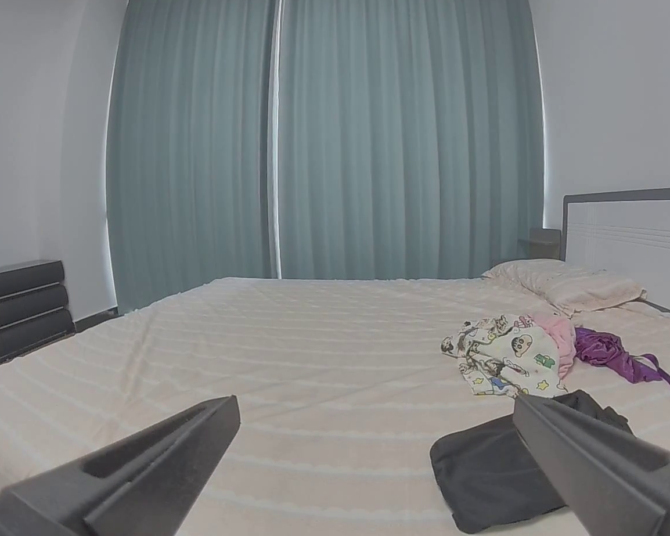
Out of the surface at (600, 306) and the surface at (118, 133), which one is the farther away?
the surface at (118, 133)
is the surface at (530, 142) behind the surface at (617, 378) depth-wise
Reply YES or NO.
YES
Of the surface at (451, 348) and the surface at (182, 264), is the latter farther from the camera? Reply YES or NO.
YES
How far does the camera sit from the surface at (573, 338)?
593 millimetres
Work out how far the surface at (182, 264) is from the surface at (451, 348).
2063 millimetres
